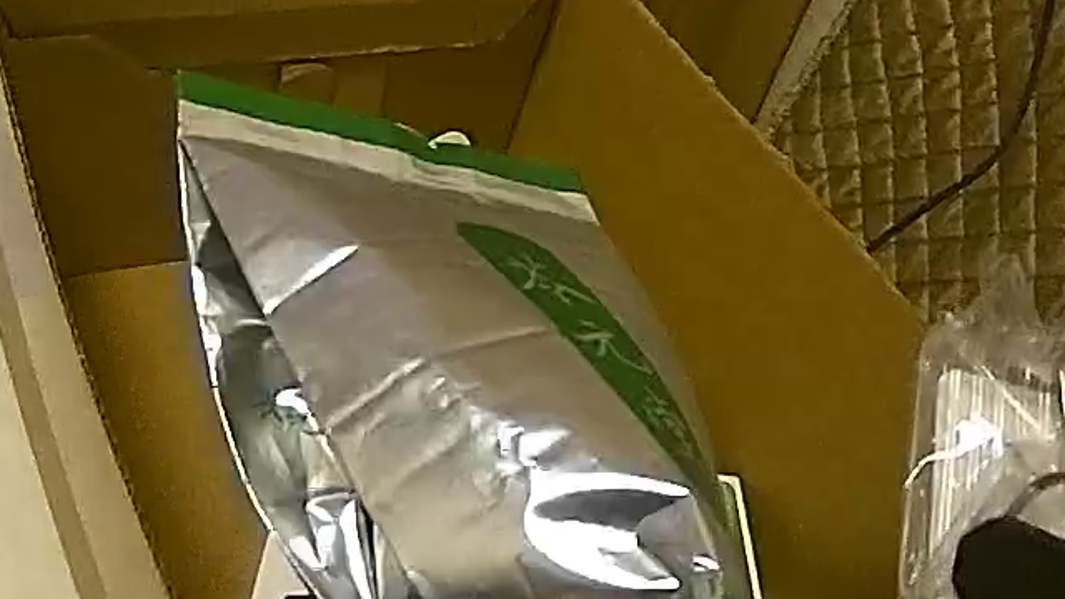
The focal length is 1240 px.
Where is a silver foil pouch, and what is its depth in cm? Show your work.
Pixel: (453, 398)
Endpoints: (278, 540), (712, 471)
Span in the image = sqrt((712 - 278)^2 + (540 - 471)^2) = 439 px
True span ≈ 5.3 cm
Distance from the camera = focal length * true span / span in the image = 1240 * 5.3 / 439 = 15.0 cm
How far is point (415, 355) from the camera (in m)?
0.15
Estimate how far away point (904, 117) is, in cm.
83.6
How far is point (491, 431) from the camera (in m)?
0.15
